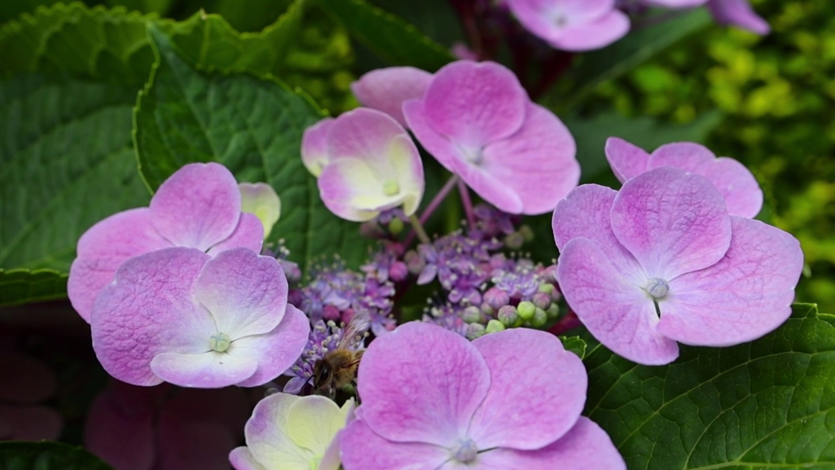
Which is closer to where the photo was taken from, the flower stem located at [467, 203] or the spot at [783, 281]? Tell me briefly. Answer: The spot at [783, 281].
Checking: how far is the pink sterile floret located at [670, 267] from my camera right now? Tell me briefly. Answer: It's 21.1cm away.
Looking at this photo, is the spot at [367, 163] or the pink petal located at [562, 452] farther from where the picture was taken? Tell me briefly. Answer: The spot at [367, 163] sits farther back.
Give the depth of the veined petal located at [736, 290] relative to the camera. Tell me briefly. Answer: I'd estimate 20.5cm.
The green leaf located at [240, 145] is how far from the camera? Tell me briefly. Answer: Somewhere near 26.1cm.
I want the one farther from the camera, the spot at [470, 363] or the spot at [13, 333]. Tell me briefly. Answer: The spot at [13, 333], it's more distant.
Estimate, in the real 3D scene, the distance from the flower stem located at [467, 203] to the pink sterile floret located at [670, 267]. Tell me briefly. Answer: approx 5.3cm
